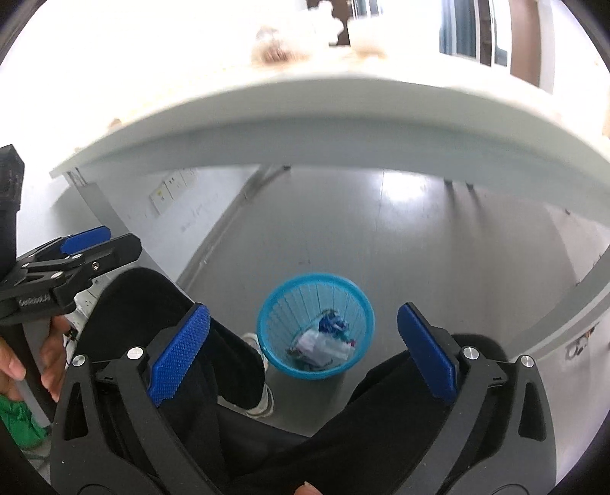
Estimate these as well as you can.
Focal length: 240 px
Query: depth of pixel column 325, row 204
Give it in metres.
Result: About 1.153 m.
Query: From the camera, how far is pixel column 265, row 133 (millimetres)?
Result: Its depth is about 132 mm.
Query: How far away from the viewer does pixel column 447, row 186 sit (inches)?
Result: 44.6 in.
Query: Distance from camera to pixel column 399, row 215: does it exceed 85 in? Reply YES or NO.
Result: NO
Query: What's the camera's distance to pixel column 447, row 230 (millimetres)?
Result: Close to 918 mm.
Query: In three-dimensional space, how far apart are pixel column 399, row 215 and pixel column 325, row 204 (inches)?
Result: approx 14.6 in
